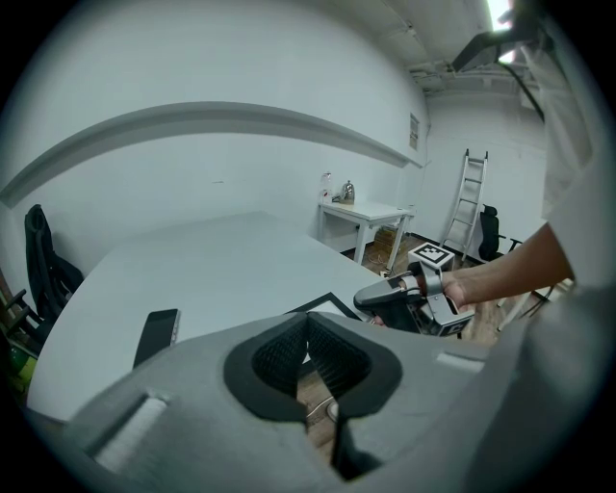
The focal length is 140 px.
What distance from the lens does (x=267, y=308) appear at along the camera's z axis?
0.29 metres

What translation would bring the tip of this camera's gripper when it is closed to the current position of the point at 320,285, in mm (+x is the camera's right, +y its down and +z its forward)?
(23, 48, 249)

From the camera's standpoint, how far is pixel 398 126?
4.638ft

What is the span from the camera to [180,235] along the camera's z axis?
24.06 inches

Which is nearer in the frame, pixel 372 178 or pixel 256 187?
pixel 256 187

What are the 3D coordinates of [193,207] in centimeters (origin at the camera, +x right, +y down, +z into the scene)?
(-80.4, -26.7, 84.9)

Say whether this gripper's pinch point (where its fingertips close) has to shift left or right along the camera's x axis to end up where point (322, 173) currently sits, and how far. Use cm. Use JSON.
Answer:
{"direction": "right", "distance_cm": 12.8}

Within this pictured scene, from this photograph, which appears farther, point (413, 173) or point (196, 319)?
point (413, 173)

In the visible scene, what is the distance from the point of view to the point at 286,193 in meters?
1.19

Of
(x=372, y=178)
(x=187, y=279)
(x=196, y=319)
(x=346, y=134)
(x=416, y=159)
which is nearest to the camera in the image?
(x=196, y=319)

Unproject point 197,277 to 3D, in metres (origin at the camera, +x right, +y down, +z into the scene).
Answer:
(-0.316, 0.093, 0.351)

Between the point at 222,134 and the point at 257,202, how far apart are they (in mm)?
564

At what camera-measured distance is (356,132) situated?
1141 millimetres

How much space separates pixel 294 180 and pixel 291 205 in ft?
0.72

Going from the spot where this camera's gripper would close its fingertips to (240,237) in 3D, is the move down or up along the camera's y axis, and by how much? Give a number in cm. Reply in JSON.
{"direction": "up", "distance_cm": 8.9}

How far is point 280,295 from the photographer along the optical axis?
12.80 inches

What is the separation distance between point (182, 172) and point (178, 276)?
0.83 meters

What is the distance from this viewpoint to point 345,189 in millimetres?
1396

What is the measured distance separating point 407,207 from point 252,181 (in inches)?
109.15

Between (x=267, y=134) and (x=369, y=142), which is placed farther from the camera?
(x=369, y=142)

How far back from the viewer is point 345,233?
1816 mm

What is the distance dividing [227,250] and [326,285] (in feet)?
1.25

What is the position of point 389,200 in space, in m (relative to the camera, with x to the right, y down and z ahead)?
(1.279, -0.709, 2.080)

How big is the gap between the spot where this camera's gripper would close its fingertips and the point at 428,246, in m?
0.26

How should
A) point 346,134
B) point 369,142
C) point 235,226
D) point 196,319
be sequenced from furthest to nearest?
point 369,142 > point 346,134 > point 235,226 > point 196,319

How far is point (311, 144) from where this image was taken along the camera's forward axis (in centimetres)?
112.7

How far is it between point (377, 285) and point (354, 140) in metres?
1.68
